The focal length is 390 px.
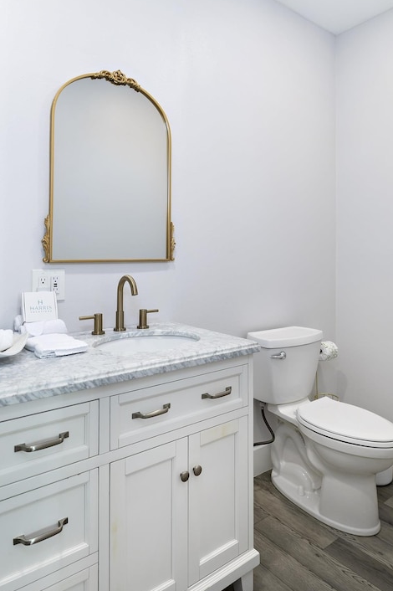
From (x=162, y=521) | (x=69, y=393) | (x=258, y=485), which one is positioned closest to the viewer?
(x=69, y=393)

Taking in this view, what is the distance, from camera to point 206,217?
6.33 feet

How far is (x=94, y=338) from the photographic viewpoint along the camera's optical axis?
1.46 meters

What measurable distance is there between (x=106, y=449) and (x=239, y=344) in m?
0.55

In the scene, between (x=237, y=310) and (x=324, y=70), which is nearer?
(x=237, y=310)

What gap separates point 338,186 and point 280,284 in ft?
2.90

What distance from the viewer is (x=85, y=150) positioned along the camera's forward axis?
5.05 feet

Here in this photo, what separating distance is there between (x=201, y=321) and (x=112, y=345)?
0.55m

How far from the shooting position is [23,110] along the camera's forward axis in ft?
4.54

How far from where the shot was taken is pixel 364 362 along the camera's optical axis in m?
2.54

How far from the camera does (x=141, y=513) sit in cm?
114

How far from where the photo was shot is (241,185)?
2054 millimetres

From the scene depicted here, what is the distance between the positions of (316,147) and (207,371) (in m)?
1.85

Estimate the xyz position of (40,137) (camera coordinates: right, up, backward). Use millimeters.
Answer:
(-586, 594, -1429)

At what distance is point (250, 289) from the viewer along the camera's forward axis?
2.14 meters

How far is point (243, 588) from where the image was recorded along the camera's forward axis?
56.1 inches

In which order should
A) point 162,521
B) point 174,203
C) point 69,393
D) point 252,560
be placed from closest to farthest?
point 69,393
point 162,521
point 252,560
point 174,203

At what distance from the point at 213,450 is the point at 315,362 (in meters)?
1.00

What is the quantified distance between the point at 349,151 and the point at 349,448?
1.86 metres

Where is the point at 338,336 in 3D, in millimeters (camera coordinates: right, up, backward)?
(979, -276, -2677)

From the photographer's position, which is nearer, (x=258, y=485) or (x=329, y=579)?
(x=329, y=579)

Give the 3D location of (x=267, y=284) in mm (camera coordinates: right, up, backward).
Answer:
(413, 68, -2226)
